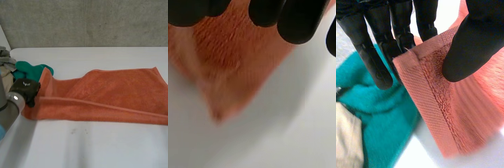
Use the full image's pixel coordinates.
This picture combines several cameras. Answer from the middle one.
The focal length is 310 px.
What's the range from the camera to the surface at (208, 129) in inches? Leave out the unit. -> 6
How far is the surface at (266, 152) from the surface at (189, 86) in inches? Leave out the unit. -> 2
Is the surface at (173, 84) or the surface at (314, 56) the nearer one? -> surface at (173, 84)
What's the depth of the surface at (316, 44) in this frame in inches? Leave out the unit. -> 8
I want to know how far the surface at (281, 85) is from the camera. (in inches) Leave out the unit. -> 7
Would the surface at (189, 86) be more than 5 inches from the camera in this shot? Write 1 for yes and 0 for no. -> 1
